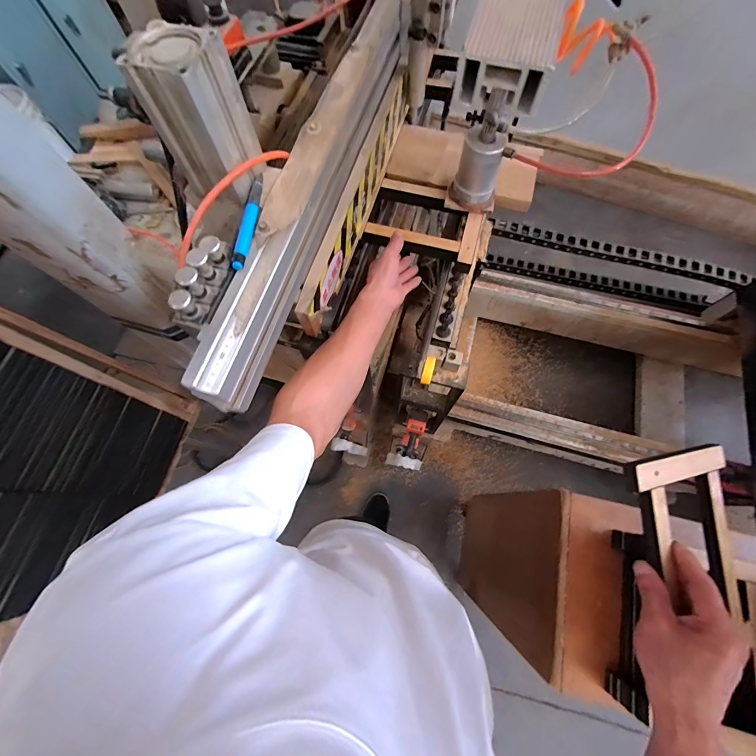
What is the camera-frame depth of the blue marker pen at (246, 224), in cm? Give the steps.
Opposite edges: (261, 177), (234, 272)
True span parallel to the image plane ≈ 10.1 cm
Span in pixels = √((261 − 234)² + (272 − 177)²) = 99 px
Focal length ≈ 340 px
Depth = focal length × true span ÷ span in pixels = 340 × 10.1 ÷ 99 = 34.7 cm
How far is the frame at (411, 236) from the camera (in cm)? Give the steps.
Opposite edges: (365, 224), (476, 261)
True span parallel to the image plane ≈ 22.9 cm
Span in pixels = √((476 − 365)² + (261 − 224)²) = 117 px
Depth = focal length × true span ÷ span in pixels = 340 × 22.9 ÷ 117 = 66.5 cm
